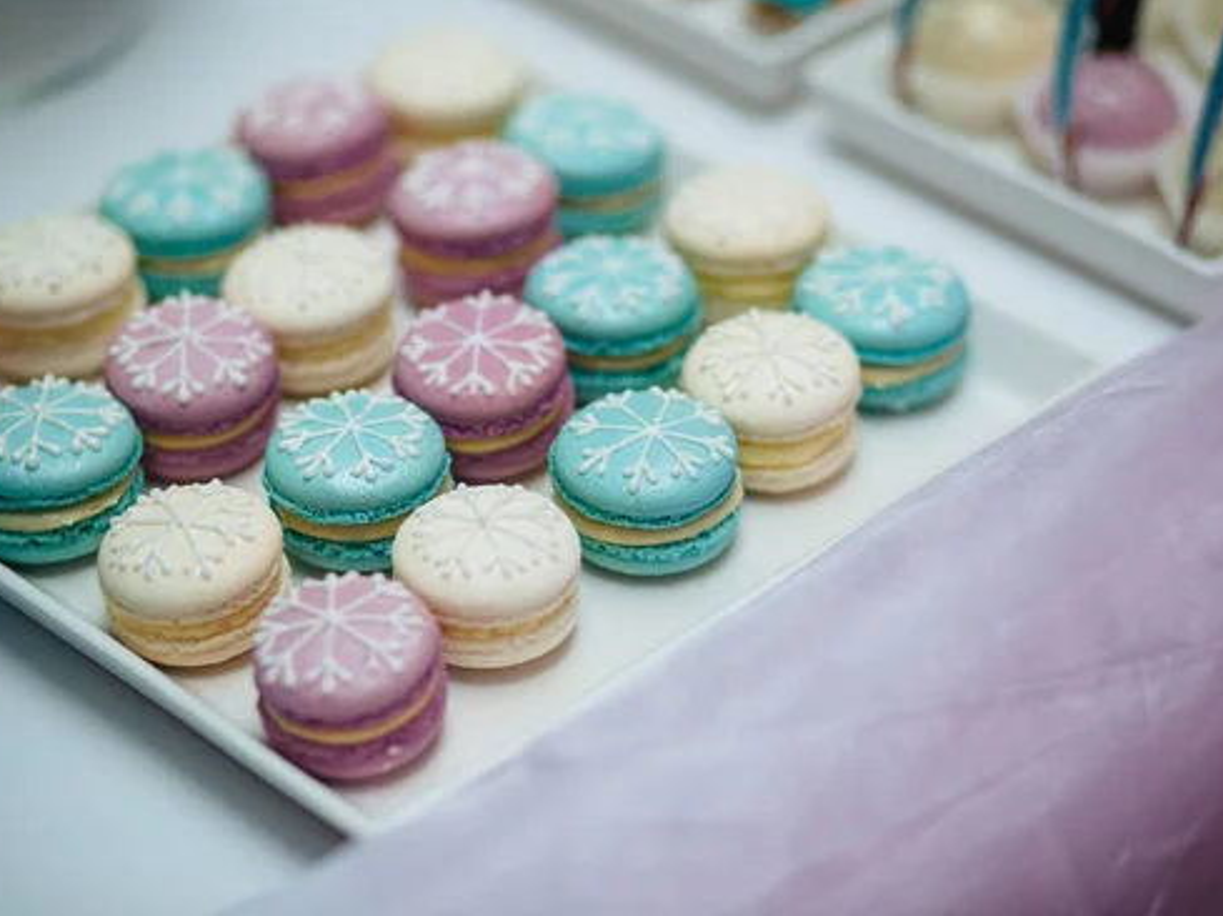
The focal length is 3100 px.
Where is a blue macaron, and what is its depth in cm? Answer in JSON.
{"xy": [43, 469], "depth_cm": 74.4}
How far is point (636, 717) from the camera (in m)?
0.643
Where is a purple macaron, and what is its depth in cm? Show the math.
Pixel: (351, 676)
Edge pixels: (331, 576), (368, 777)
Size in the image = sqrt((368 - 331)^2 + (777 - 576)^2) = 204 px
True size ≈ 4.5 cm
Distance from the camera = focal length * true size / size in the image = 3100 * 4.5 / 204 = 68.4 cm
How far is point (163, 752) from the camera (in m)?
0.716
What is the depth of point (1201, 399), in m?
0.707
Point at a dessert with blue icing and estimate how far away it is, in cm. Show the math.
Pixel: (894, 321)
Edge pixels: (829, 249), (954, 389)
Size in the image = sqrt((954 - 829)^2 + (389 - 249)^2) = 188 px
True size ≈ 4.9 cm
Distance from the camera = focal length * true size / size in the image = 3100 * 4.9 / 188 = 80.8 cm
